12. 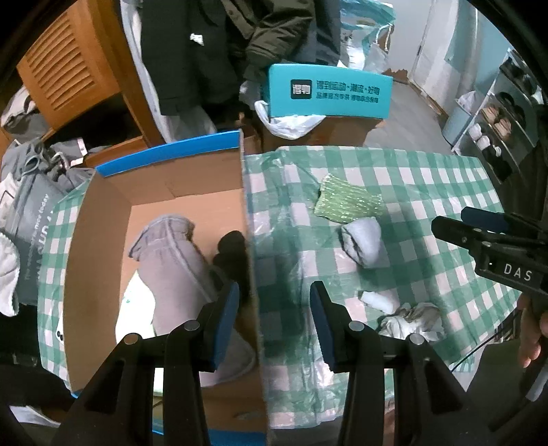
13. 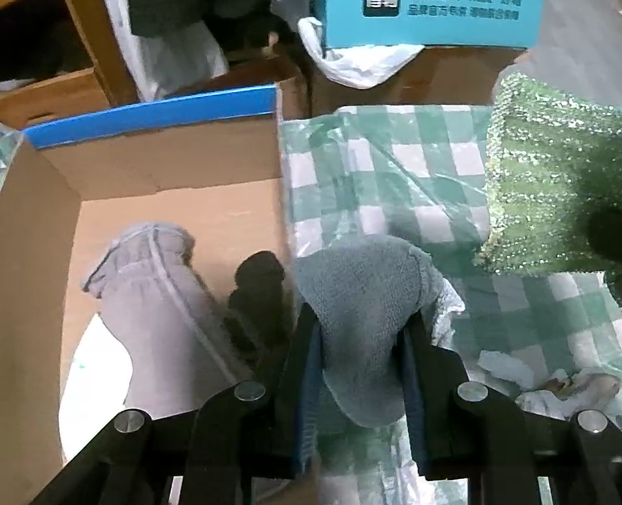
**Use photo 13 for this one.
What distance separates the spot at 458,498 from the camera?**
Somewhere near 23.1 centimetres.

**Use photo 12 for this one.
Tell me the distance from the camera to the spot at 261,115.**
Maybe 45.5 centimetres.

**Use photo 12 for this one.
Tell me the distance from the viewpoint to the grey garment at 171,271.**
It's roughly 21.1 centimetres from the lens.

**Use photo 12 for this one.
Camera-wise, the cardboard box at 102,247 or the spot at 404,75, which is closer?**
That's the cardboard box at 102,247.

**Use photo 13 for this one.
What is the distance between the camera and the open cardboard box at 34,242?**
The open cardboard box at 34,242 sits about 27.7 centimetres away.

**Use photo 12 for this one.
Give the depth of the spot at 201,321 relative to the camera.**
About 7.9 centimetres from the camera.

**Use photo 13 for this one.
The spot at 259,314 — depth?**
Roughly 25.9 centimetres.

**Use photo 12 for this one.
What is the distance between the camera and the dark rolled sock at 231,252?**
It's 24.5 centimetres away.

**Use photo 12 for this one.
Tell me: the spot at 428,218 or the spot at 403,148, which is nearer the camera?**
Looks like the spot at 428,218.

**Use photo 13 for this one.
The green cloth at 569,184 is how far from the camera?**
That's 12.3 centimetres.

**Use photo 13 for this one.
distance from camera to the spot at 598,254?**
The spot at 598,254 sits about 13.0 centimetres away.

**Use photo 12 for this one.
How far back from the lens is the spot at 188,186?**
It's 28.9 centimetres away.

